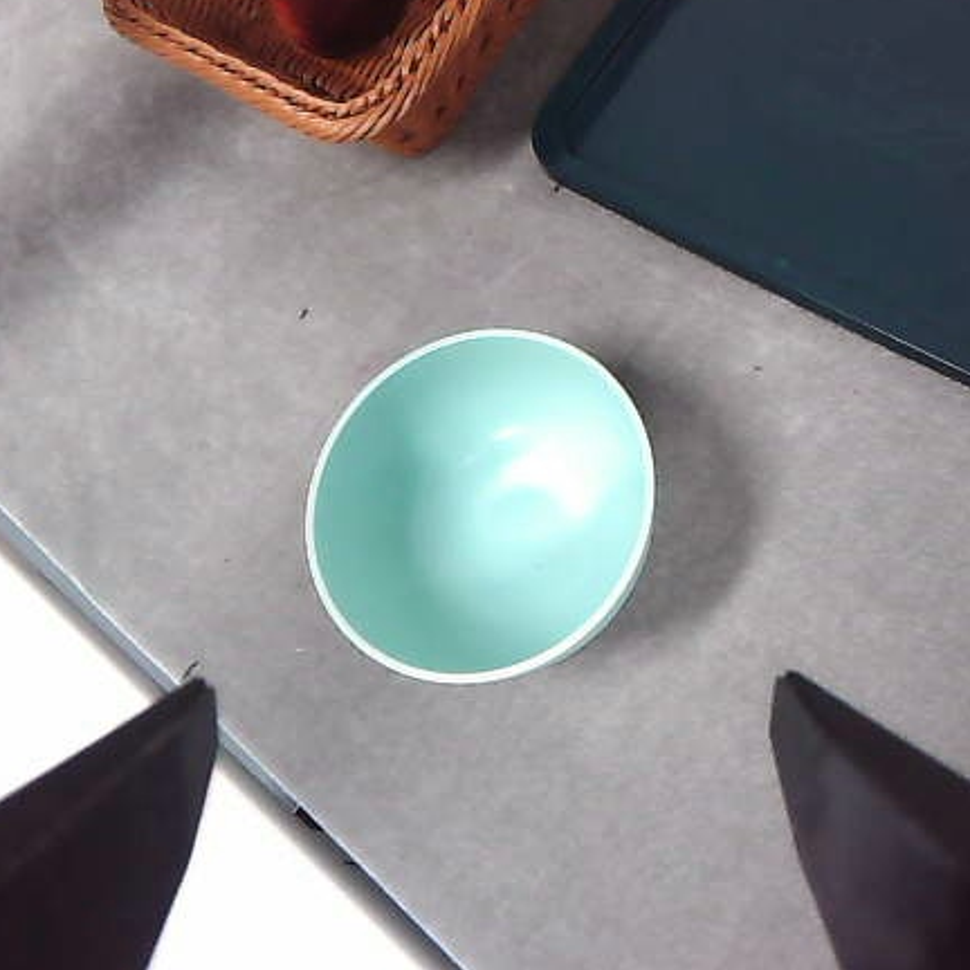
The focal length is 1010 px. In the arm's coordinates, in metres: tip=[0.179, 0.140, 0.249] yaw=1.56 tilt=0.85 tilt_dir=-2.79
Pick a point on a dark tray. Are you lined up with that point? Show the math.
Dark tray: at (903, 144)
Spot straight below the gripper: (756, 834)
Offset right in the picture: about 0.075 m
Offset up in the picture: about 0.236 m
Picture right, in the arm's axes = (cos(yaw), sin(yaw)) = (cos(1.56), sin(1.56)) = (0.011, 1.000)
Picture up, in the arm's axes = (-sin(yaw), cos(yaw)) = (-1.000, 0.011)
Move = offset right * picture right + offset up * picture up = 0.075 * (0.011, 1.000) + 0.236 * (-1.000, 0.011) = (-0.235, 0.078) m
Goal = tip + move = (0.179, 0.140) + (-0.235, 0.078) = (-0.056, 0.218) m
Distance to move = sqrt((-0.235)^2 + 0.078^2) = 0.248 m
Lined up (within 0.02 m)? 0.248 >= 0.02, so no
